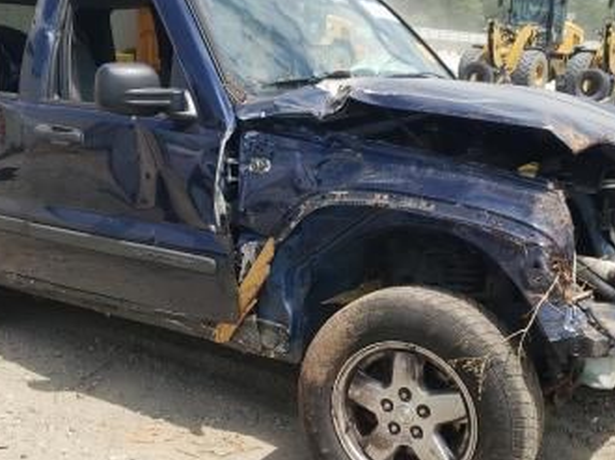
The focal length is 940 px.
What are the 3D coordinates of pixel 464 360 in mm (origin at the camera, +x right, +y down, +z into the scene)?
(527, 437, 3115)

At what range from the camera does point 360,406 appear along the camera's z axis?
343cm

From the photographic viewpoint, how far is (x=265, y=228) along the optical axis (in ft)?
11.9

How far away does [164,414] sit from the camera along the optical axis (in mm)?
4241

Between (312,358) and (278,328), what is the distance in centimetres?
29

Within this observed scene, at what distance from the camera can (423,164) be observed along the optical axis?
3.31 metres

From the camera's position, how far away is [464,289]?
355 cm

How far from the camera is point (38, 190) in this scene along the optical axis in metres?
4.34

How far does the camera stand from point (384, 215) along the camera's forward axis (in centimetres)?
334

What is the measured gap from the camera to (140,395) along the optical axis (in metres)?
4.43

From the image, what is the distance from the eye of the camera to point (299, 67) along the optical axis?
4.03m

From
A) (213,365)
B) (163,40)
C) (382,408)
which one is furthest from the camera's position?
(213,365)

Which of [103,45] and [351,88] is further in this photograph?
[103,45]

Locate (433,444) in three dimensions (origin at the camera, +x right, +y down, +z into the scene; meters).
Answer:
(0.44, 0.75, 3.26)

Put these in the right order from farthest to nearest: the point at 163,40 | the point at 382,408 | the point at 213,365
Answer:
the point at 213,365 → the point at 163,40 → the point at 382,408

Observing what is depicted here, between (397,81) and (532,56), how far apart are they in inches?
578

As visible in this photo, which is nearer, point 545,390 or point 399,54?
point 545,390

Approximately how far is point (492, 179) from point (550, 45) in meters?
18.5

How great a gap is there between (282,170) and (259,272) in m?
0.41

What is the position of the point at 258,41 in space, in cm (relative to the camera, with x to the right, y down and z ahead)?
(-21, -79, 400)

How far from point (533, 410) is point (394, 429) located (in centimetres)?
52

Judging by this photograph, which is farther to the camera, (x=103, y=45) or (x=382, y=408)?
(x=103, y=45)

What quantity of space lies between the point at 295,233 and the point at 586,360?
1.15m
